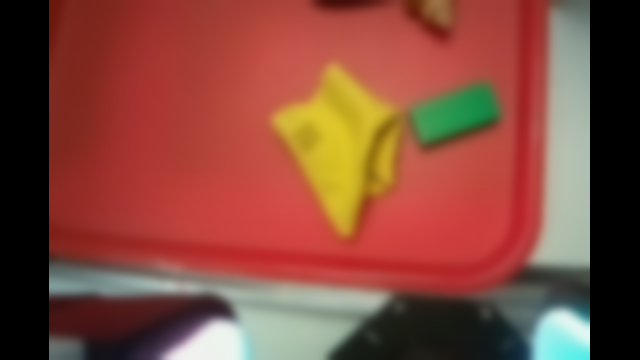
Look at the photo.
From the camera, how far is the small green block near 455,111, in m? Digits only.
0.281
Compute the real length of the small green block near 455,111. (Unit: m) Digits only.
0.064
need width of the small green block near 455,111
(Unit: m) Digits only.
0.030
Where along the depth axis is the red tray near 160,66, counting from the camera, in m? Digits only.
0.301
